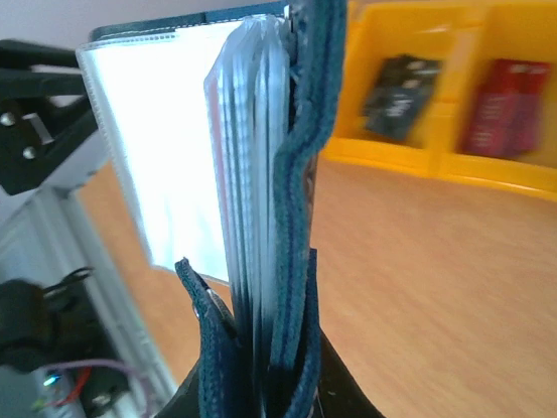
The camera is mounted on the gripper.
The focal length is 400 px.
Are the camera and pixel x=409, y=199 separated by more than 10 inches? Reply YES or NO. YES
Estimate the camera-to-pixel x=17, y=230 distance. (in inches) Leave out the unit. 26.5
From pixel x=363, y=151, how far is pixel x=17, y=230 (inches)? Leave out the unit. 24.0
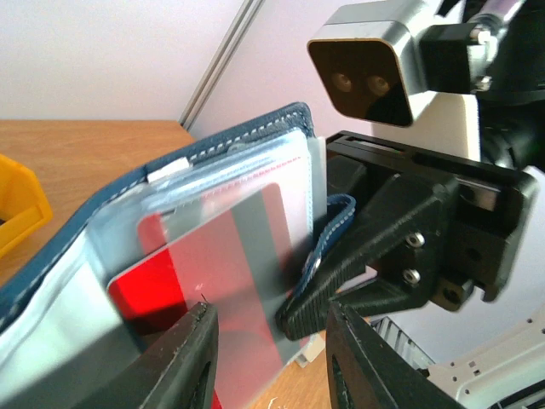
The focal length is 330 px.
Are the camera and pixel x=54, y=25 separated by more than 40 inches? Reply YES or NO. NO
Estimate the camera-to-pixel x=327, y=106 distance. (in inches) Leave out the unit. 29.3
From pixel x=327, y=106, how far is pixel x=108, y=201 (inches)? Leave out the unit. 28.5
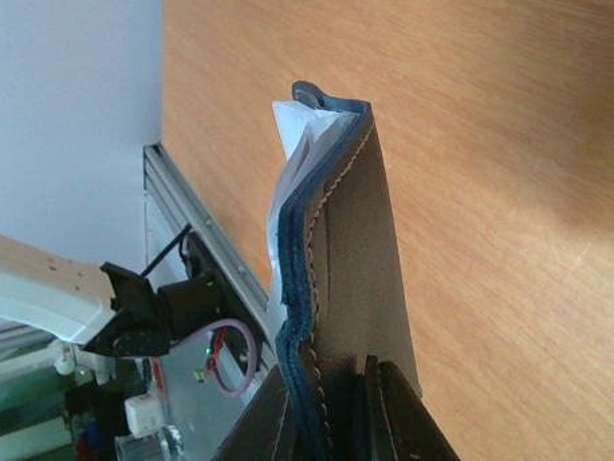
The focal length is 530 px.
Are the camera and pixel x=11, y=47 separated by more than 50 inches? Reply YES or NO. NO
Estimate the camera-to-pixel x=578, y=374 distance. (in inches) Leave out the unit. 9.0
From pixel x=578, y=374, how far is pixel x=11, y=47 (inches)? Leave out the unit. 27.5
